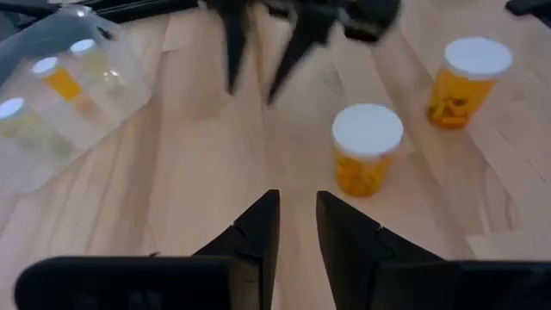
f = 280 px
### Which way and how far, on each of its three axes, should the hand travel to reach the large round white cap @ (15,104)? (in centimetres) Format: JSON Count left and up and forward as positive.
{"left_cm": 26.0, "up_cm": 1.3, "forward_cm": 16.7}

